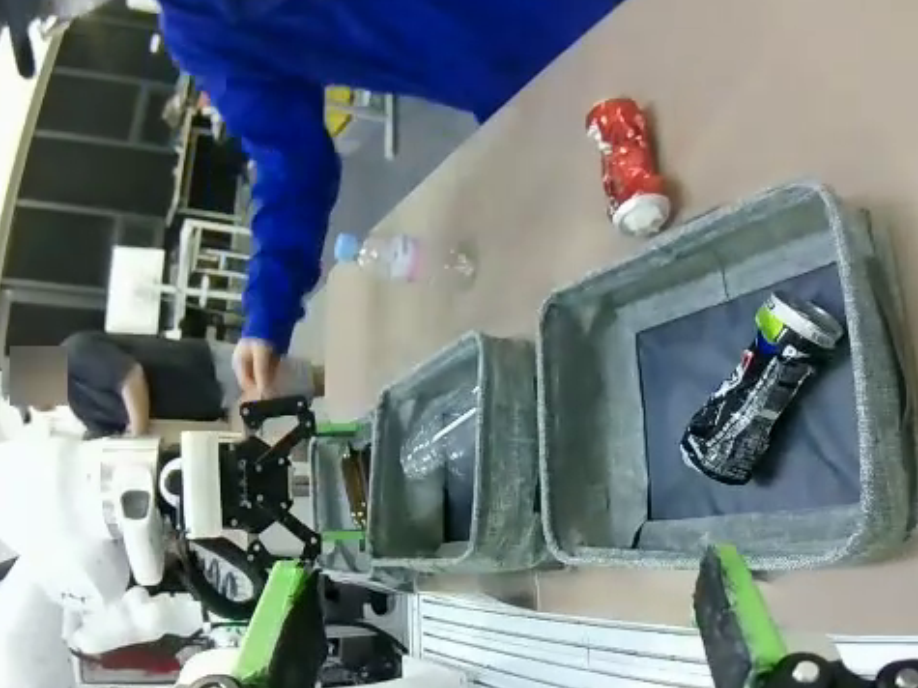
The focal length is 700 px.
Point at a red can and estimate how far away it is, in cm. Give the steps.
Location: (615, 122)
Endpoints: (604, 173), (653, 160)
Apparent size = √((653 − 604)² + (173 − 160)²) = 51 px
Actual size ≈ 4.4 cm
Distance = focal length × actual size / apparent size = 700 × 4.4 / 51 = 60.4 cm
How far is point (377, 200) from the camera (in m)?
3.17
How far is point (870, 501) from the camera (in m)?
0.33
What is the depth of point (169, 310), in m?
4.65
